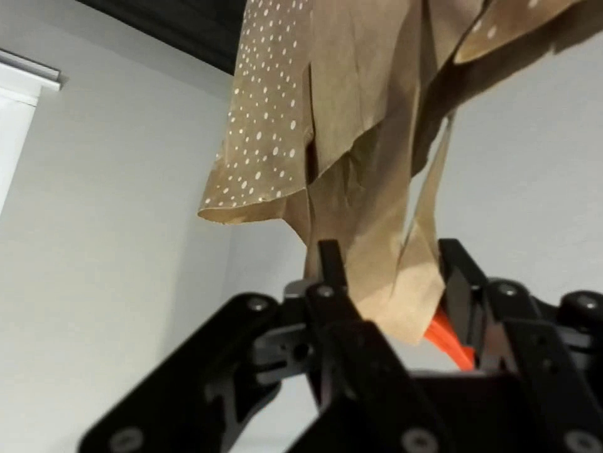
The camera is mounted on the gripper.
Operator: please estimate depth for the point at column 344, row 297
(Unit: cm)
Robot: 12.5 centimetres.
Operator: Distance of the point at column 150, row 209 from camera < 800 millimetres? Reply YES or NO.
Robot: NO.
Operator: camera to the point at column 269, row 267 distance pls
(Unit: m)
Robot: 1.221 metres.
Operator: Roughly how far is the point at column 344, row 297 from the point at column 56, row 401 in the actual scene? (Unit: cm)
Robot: 131.1 centimetres.
